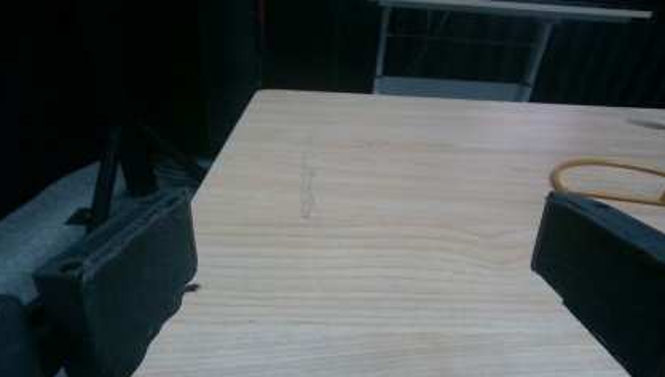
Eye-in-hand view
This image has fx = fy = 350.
Input: Depth estimate for the spot at [544, 334], please.
Output: Around 16.3 cm
Input: Tell me how far into the scene the spot at [637, 45] sits, measured from the camera.
Output: Around 201.9 cm
Input: The spot at [401, 310] and the spot at [491, 189]: how much farther off is the second one?
Output: Around 11.8 cm
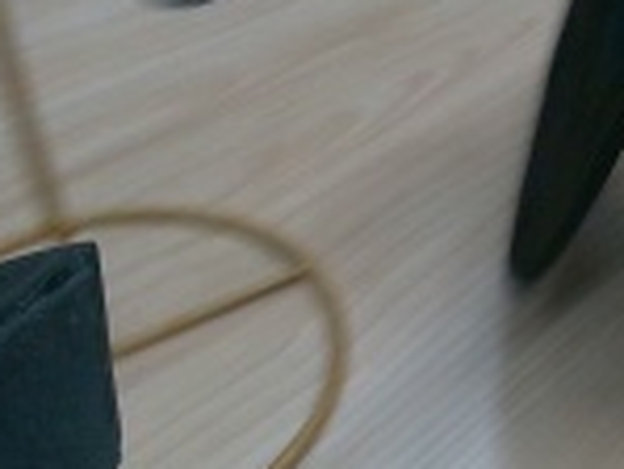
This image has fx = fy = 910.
Input: Depth estimate for the spot at [2, 56], please.
Output: Around 49.6 cm
Input: Tell me how far into the scene the spot at [550, 399] sits, measured from the camera.
Output: Around 28.5 cm
